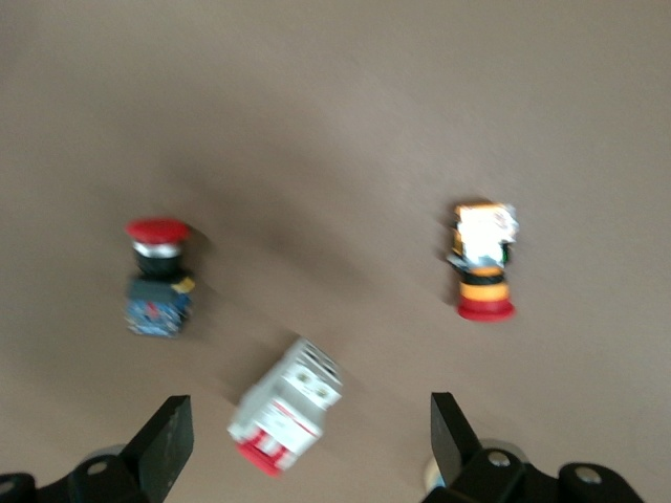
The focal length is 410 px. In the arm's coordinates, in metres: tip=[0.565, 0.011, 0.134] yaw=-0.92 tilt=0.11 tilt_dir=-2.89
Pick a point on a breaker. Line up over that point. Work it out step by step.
Breaker: at (278, 419)
Where the gripper would land: (329, 293)
Offset right in the picture ≈ -0.030 m
Offset up in the picture ≈ -0.063 m
Picture right, in the arm's axes = (cos(yaw), sin(yaw)) = (cos(-0.92), sin(-0.92)) = (0.606, -0.796)
Picture up, in the arm's axes = (-sin(yaw), cos(yaw)) = (0.796, 0.606)
Move = offset right × picture right + offset up × picture up = -0.030 × (0.606, -0.796) + (-0.063) × (0.796, 0.606) = (-0.068, -0.014) m
New position = tip + move = (0.565, 0.011) + (-0.068, -0.014) = (0.497, -0.003) m
Distance to move = √((-0.068)² + (-0.014)²) = 0.069 m
Already lined up (within 0.02 m)? 0.069 ≥ 0.02, so no
